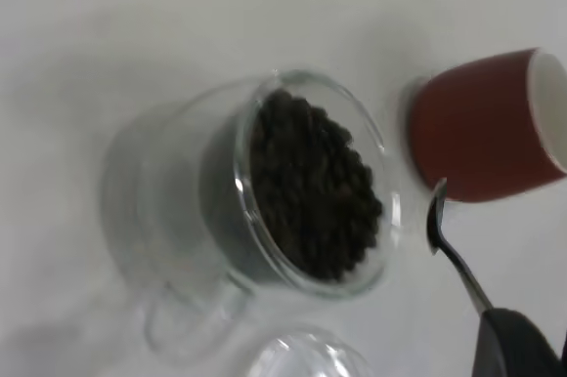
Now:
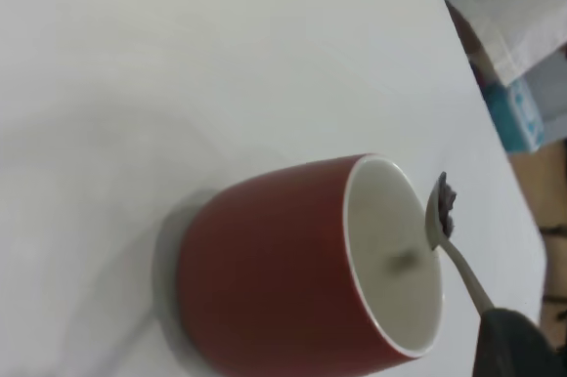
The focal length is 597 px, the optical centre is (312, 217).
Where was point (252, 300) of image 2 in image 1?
[462, 130]
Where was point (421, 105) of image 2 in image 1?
out of view
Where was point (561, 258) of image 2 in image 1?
out of view
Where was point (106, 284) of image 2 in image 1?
[373, 118]
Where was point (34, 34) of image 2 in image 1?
out of view
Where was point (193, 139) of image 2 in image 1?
[419, 48]
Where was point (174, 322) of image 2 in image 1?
[403, 152]
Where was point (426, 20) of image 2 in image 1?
out of view
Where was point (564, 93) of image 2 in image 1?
out of view
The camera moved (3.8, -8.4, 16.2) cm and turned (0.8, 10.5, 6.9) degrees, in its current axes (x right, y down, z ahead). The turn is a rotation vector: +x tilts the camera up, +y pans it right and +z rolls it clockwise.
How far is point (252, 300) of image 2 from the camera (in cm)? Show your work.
Match in image 1: (462, 130)
Lens distortion: small
Corrected for the turn = (462, 130) rotated by (-0.8, -10.5, -6.9) degrees = (339, 130)
Parallax in y = 130 - 300 = -170 px
Pixels from centre = 130 - 217 = -87 px
Depth = (focal length * move down - pixels from centre * move ahead) / parallax = (597 * (-8.4) - (-87) * 16.2) / (-170) = (-5014.8 - (-1409.4)) / (-170) = -3605.4 / (-170) = 21.2 cm
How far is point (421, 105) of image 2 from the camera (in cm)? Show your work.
Match in image 1: out of view, so can't triangulate
Estimated depth: about 54.2 cm
